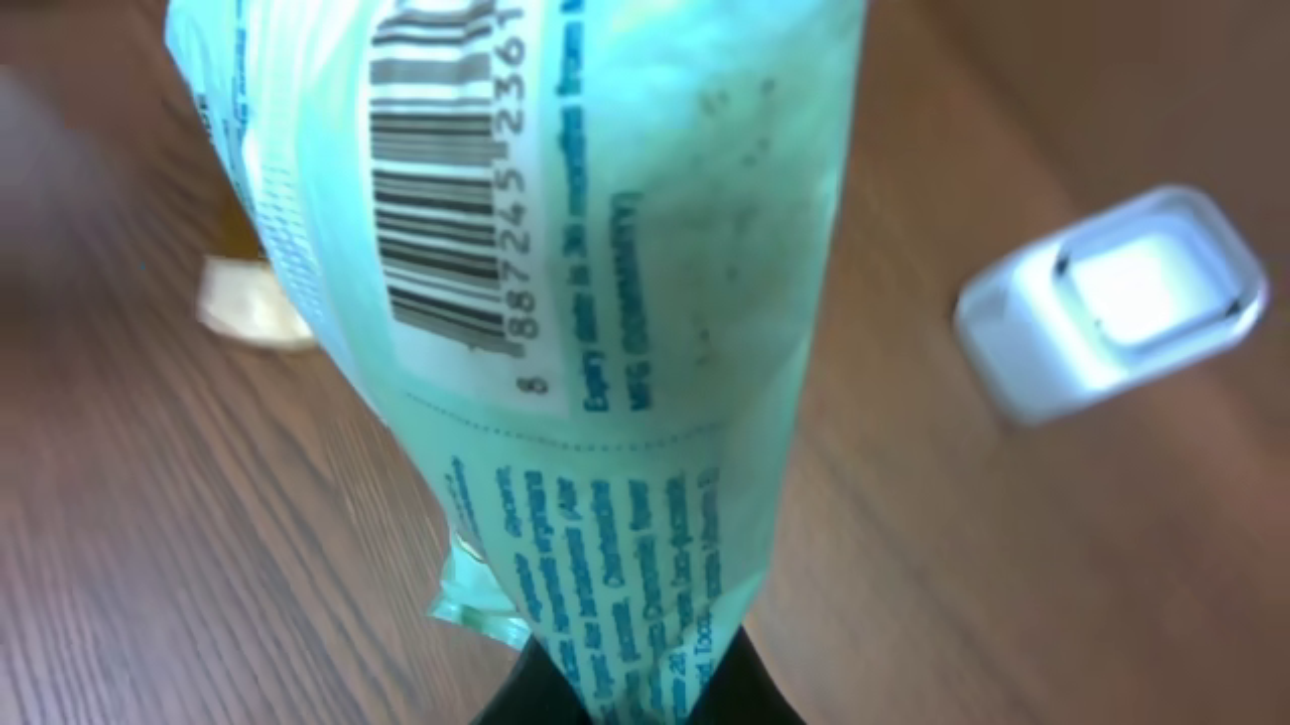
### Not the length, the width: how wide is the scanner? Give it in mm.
96 millimeters

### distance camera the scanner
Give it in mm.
368 millimeters

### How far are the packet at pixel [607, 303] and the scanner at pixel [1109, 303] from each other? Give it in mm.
416 millimeters

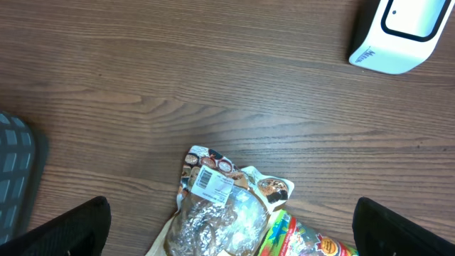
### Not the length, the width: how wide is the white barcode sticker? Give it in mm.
49 millimeters

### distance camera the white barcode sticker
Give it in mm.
307 millimeters

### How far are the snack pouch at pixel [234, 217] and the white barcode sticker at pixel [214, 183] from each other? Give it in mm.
52 millimeters

